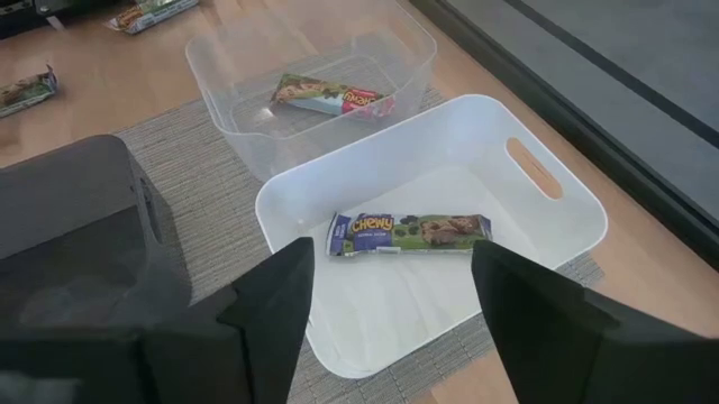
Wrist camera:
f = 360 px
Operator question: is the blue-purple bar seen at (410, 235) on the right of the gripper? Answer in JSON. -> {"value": true}
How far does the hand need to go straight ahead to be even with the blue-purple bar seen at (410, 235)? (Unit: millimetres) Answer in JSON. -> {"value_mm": 164}
